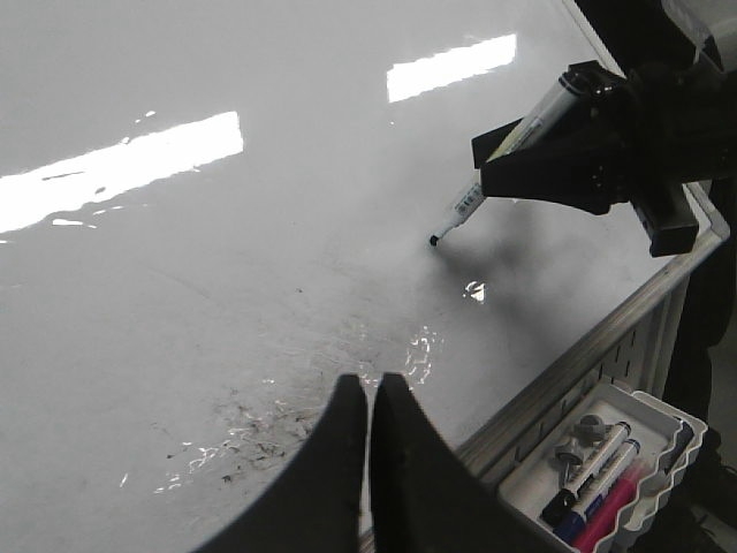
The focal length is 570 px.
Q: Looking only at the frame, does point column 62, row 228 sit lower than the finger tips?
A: no
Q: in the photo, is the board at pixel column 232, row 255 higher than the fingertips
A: yes
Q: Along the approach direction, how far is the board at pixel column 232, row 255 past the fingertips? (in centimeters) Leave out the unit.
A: 18.6
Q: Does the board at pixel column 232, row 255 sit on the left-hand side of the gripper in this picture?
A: yes
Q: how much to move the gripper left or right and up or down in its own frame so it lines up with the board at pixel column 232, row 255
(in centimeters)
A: left by 7.0; down by 3.5
